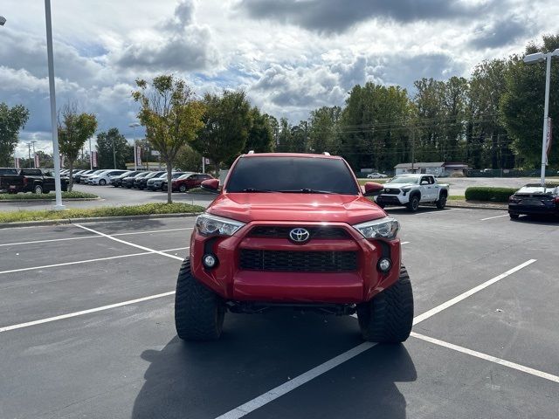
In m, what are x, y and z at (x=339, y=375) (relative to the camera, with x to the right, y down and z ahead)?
(0.50, 1.38, 3.60)

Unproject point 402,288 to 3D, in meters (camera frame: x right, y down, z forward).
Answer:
(1.13, 0.73, 3.98)

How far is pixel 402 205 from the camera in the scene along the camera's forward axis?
18.7 meters

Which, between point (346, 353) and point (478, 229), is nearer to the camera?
point (346, 353)

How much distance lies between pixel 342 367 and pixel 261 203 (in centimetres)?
162

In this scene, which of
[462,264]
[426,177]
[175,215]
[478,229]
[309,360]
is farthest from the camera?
[426,177]

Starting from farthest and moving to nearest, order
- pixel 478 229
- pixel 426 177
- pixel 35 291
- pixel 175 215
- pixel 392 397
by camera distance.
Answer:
1. pixel 426 177
2. pixel 175 215
3. pixel 478 229
4. pixel 35 291
5. pixel 392 397

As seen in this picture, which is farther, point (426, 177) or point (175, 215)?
point (426, 177)

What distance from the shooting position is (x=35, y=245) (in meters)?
9.59

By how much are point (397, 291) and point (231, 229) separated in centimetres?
163

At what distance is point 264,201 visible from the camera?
418 centimetres

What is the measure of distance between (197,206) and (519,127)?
19.0 m

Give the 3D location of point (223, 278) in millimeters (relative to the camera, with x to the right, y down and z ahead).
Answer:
(-469, 571, 3613)

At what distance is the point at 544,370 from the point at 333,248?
7.02 ft

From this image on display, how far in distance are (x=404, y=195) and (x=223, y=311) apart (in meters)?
15.5

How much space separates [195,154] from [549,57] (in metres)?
39.0

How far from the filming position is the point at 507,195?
21969 mm

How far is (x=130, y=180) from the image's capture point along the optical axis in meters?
36.8

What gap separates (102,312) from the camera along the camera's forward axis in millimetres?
5125

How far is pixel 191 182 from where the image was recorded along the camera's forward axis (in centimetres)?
3284

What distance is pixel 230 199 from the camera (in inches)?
173

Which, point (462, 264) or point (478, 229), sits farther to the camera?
point (478, 229)

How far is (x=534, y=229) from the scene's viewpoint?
13422mm
